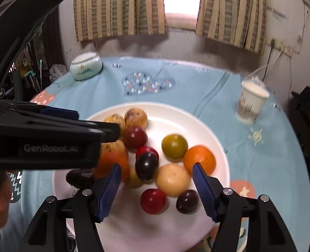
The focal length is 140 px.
How far off is the dark plum at (147, 166) from whoever took this picture? Report lengths in cm.

14.5

If you measured straight from the spot at pixel (148, 88) to the dark plum at (147, 166) with a ruler, what would you get? Report lengths in cm.

27.4

Give me the range from the camera to the spot at pixel (182, 126). Report lengths in cm.

23.6

Give me the range from the camera to the spot at pixel (78, 38). Report lengths in cm.

93.0

